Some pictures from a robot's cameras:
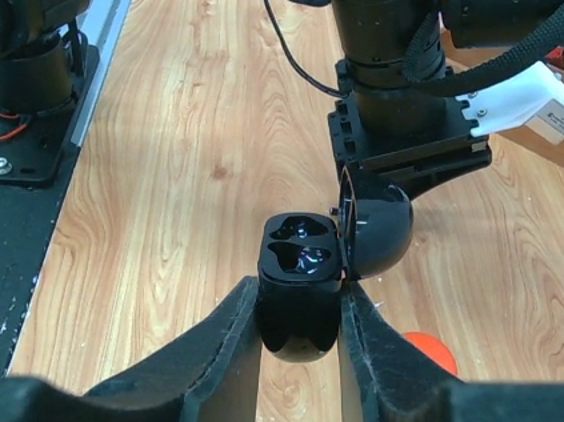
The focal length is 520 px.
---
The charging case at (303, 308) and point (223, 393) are 0.04 m apart.
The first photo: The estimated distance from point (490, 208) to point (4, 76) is 0.41 m.
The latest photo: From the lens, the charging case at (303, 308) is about 0.12 m away.
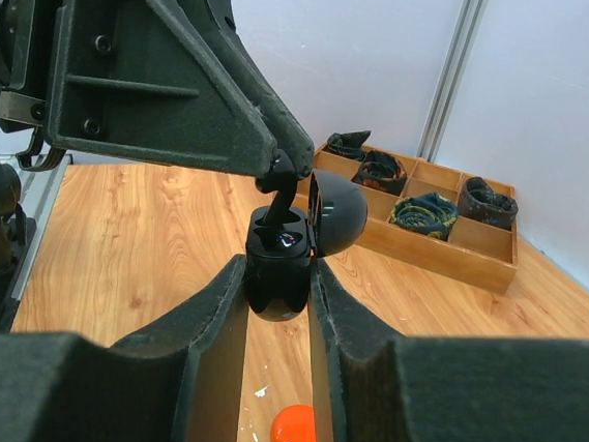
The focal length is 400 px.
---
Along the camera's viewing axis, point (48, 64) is 0.15 m out.
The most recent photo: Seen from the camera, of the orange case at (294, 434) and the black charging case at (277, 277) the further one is the orange case.
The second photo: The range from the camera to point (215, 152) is 0.13 m.
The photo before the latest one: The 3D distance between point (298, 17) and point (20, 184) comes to 0.40 m.
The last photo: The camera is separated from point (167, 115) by 0.13 m.
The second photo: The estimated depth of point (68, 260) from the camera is 0.49 m.
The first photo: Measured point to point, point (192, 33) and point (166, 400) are 0.59 m apart.
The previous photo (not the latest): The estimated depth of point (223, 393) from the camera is 0.08 m.
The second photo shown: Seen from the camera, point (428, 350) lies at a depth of 0.03 m.
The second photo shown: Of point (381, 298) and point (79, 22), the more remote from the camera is point (381, 298).
